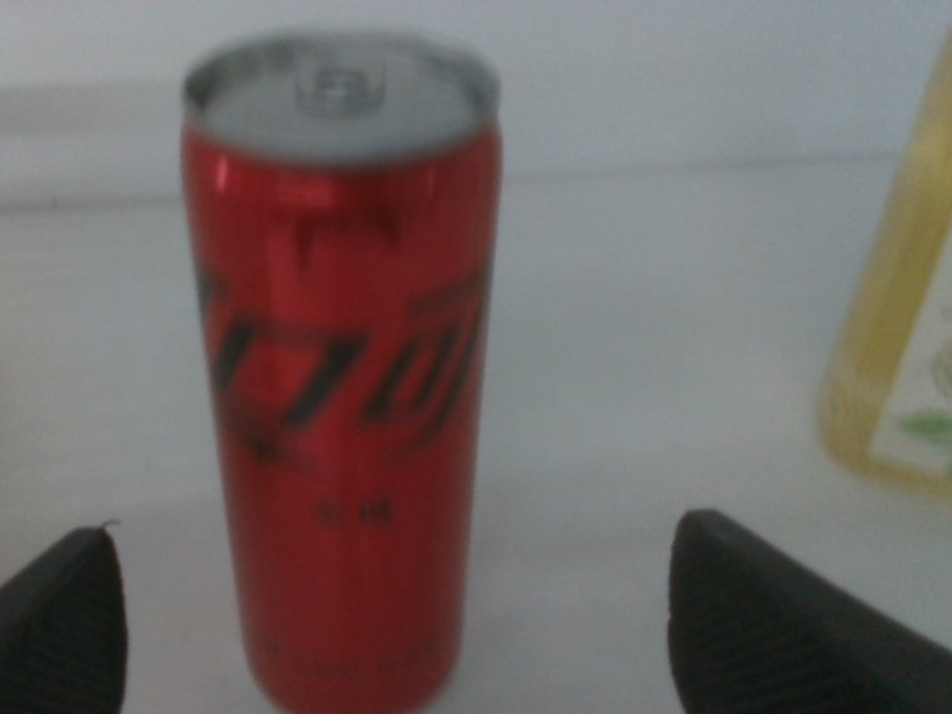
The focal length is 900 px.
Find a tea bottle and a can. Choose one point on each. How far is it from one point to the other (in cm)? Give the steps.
Tea bottle: at (921, 298), depth ≈ 24.9 cm
Can: at (340, 357), depth ≈ 14.7 cm
Offset in the image plane ≈ 15.8 cm
Depth offset = 24.9 - 14.7 = 10.2 cm
Distance = sqrt(offset in the image plane^2 + depth offset^2) = sqrt(15.8^2 + 10.2^2) = 18.8 cm
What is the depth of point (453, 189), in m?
0.144
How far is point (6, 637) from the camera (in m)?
0.087
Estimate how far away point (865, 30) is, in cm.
44.8
